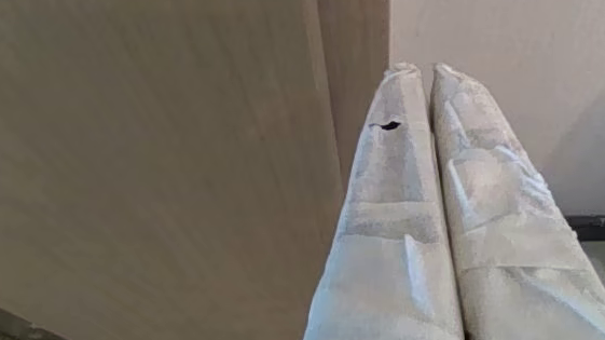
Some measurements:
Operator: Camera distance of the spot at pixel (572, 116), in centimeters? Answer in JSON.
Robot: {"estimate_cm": 50.9}
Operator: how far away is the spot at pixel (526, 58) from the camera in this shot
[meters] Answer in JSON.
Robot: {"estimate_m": 0.441}
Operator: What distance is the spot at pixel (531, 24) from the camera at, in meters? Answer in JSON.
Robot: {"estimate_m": 0.406}
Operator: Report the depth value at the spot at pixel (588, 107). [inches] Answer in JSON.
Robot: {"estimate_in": 19.5}
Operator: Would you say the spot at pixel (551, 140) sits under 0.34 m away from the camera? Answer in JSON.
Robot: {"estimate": false}
